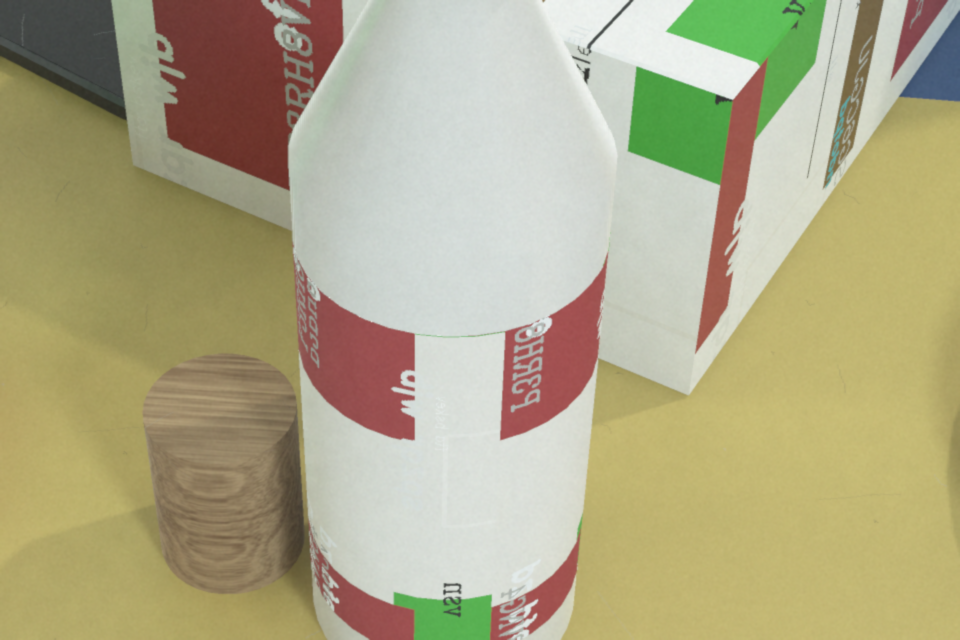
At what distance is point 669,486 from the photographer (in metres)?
0.471

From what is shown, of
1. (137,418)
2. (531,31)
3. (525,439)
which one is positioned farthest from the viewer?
(137,418)

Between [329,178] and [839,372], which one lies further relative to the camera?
[839,372]

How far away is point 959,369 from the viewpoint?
505 millimetres

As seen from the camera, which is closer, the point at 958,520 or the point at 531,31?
the point at 531,31

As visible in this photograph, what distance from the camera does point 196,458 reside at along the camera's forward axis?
411 millimetres

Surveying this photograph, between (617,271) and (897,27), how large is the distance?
0.140 metres

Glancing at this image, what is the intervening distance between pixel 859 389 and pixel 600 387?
0.071m

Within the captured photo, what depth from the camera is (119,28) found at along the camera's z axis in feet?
1.720

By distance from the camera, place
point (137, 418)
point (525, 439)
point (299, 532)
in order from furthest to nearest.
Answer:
point (137, 418), point (299, 532), point (525, 439)

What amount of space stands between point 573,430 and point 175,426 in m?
0.096

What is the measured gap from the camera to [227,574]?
1.434 feet

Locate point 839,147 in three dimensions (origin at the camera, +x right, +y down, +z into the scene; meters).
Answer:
(0.107, -0.051, 0.546)

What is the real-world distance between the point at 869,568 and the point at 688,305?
8.0cm

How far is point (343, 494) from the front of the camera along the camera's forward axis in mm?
387

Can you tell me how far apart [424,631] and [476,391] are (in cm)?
7.7

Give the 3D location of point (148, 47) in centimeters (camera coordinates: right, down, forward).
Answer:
(-9.4, -7.8, 52.3)

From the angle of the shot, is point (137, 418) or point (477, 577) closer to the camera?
point (477, 577)

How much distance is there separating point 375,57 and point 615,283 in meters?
0.170

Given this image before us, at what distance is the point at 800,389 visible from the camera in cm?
49.8

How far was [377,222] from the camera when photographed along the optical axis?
331 millimetres

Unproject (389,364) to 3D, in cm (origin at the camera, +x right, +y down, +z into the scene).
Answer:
(-1.7, 0.9, 35.1)

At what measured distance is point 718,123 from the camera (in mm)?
433
